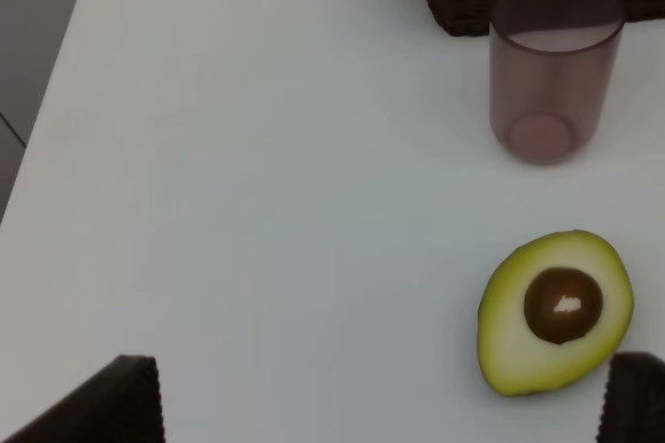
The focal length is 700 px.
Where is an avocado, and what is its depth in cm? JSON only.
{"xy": [556, 309], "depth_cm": 29.0}
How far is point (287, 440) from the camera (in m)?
0.316
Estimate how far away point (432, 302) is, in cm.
34.6
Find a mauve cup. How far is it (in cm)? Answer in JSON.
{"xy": [556, 16], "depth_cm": 32.6}
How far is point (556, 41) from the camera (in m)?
0.327
